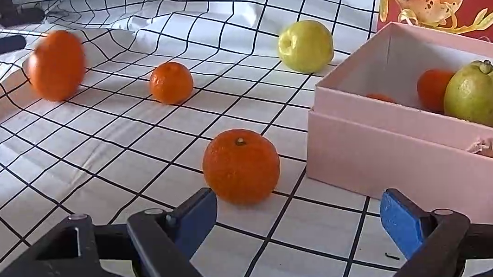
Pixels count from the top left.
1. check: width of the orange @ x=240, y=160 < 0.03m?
No
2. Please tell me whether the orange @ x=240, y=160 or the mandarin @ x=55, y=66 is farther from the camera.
The mandarin
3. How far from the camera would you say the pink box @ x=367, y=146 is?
Approx. 19.7cm
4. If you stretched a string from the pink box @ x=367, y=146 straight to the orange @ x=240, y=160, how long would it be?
Approx. 7.2cm
